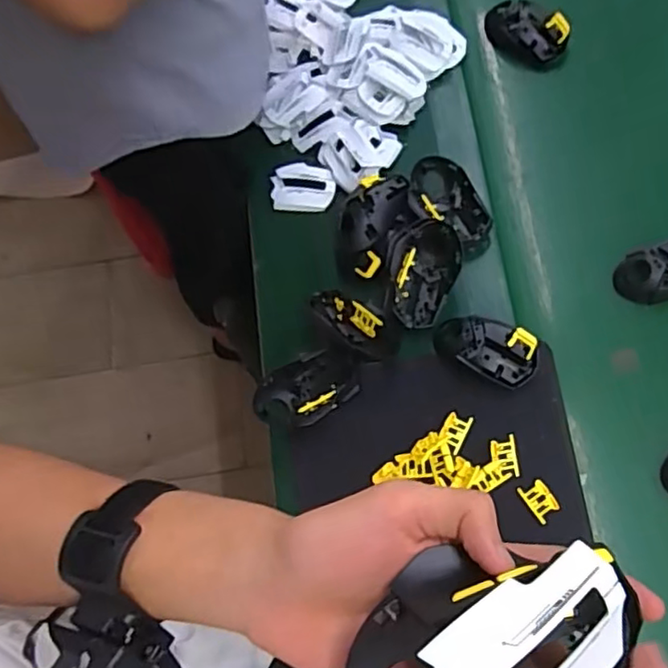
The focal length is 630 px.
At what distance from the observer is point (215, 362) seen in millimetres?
1677

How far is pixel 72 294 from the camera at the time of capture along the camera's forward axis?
5.992 feet

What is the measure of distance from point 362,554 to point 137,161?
29.15 inches

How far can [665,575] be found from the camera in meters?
0.636

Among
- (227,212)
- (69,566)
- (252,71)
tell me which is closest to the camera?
(69,566)

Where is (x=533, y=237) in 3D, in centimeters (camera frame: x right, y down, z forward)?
(24.9, -11.6, 77.0)

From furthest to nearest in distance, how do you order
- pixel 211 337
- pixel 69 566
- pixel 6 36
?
pixel 211 337, pixel 6 36, pixel 69 566

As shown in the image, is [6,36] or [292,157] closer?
[6,36]

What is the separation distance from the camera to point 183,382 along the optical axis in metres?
1.701

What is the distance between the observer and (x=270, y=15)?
964 mm

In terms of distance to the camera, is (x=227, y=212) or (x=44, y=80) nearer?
(x=44, y=80)

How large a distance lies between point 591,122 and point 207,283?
637 mm

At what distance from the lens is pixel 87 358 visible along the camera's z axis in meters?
1.762

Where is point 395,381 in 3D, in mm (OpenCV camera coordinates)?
(72, 57, 706)

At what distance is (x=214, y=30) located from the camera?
748mm

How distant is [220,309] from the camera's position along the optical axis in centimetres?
110.9

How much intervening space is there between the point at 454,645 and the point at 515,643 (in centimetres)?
2.1

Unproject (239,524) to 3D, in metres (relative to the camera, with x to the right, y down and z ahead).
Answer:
(-0.041, 0.085, 0.276)

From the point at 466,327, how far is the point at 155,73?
0.412 m

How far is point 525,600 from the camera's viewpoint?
7.77 inches

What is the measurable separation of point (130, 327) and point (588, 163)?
51.36 inches

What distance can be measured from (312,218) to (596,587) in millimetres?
688
